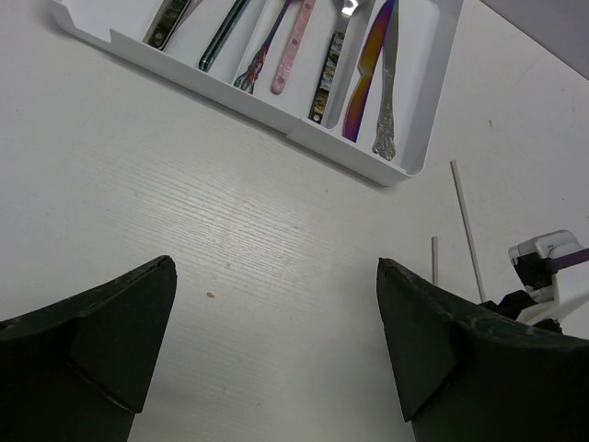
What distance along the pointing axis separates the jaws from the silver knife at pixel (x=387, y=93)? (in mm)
around 292 millimeters
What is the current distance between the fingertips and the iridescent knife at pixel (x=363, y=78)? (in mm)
around 319 millimeters
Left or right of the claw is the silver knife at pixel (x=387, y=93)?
right
